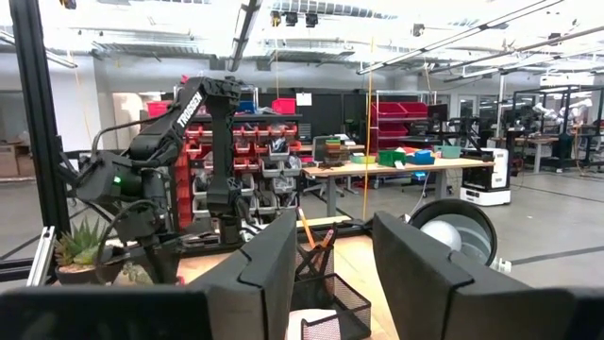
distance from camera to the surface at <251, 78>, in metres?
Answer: 5.109 metres from the camera.
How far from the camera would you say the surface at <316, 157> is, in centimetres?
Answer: Roughly 289.9 centimetres from the viewpoint.
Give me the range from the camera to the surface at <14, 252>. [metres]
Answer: It's roughly 2.629 metres from the lens.
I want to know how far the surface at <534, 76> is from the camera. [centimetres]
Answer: The camera is 548.7 centimetres from the surface at <534, 76>.
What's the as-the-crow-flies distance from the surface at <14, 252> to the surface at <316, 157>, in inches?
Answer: Close to 109.1 inches.
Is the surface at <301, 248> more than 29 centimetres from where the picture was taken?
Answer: Yes
